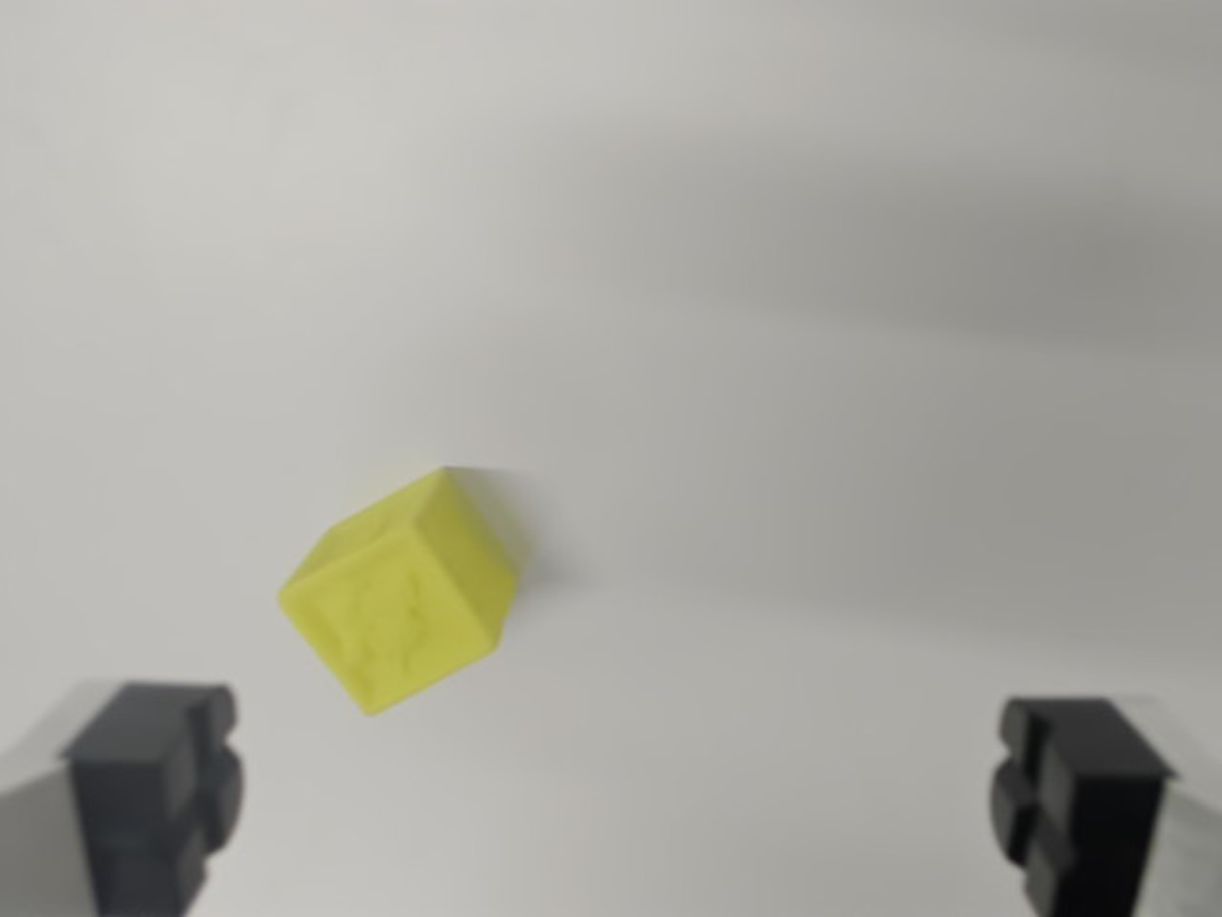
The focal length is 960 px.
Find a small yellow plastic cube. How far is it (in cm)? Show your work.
Location: (401, 597)
Edges: (317, 652), (492, 535)
Apparent size = √((492 − 317)² + (652 − 535)²) = 211 px
True size ≈ 7.4 cm
Distance from the camera = focal length × true size / apparent size = 960 × 7.4 / 211 = 33.7 cm
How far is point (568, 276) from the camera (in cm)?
33.5
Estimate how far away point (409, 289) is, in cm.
33.8
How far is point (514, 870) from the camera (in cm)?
42.6
